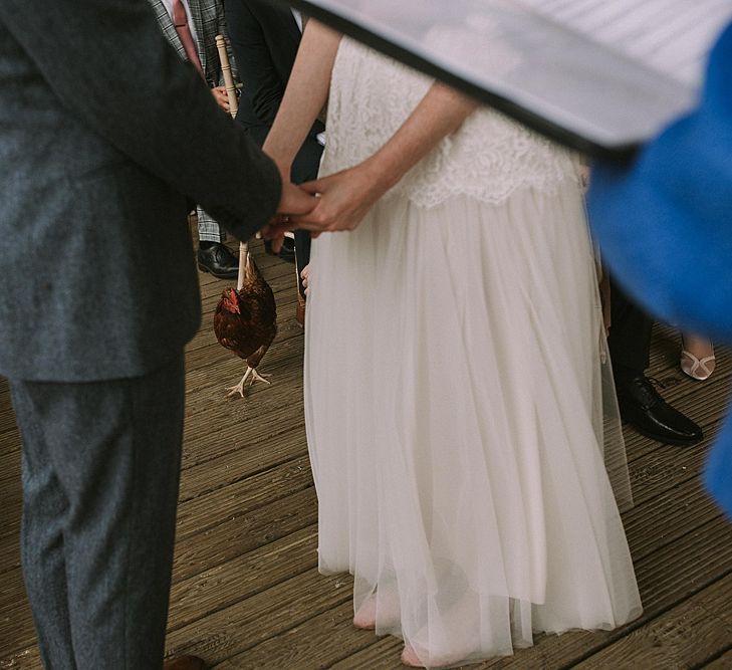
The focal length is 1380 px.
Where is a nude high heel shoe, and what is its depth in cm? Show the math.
Pixel: (695, 361)
Edges: (691, 336), (703, 380)
Size in the image = √((703 - 691)² + (380 - 336)²) = 46 px
Physical size ≈ 13.0 cm
Distance from the camera = focal length × physical size / size in the image = 1380 × 13.0 / 46 = 390.0 cm
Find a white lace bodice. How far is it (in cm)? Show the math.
Pixel: (455, 158)
Edges: (330, 95), (577, 180)
Size in the image = √((577 - 330)² + (180 - 95)²) = 261 px
Physical size ≈ 49.4 cm
Distance from the camera = focal length × physical size / size in the image = 1380 × 49.4 / 261 = 261.2 cm
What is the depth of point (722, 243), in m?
1.413
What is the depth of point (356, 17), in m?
1.457
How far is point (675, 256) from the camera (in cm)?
142.0
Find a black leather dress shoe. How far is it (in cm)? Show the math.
Pixel: (655, 414)
Edges: (618, 387), (695, 443)
Size in the image = √((695 - 618)² + (443 - 387)²) = 95 px
Physical size ≈ 25.2 cm
Distance from the camera = focal length × physical size / size in the image = 1380 × 25.2 / 95 = 366.1 cm
